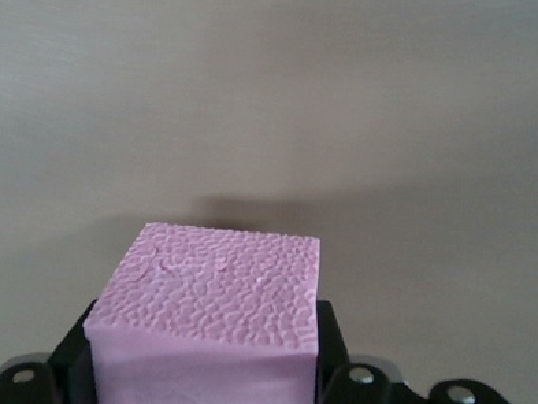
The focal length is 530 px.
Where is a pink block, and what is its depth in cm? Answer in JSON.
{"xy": [200, 329], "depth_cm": 13.1}
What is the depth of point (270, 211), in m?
0.213
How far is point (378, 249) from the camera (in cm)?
21.4
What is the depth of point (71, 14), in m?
0.202
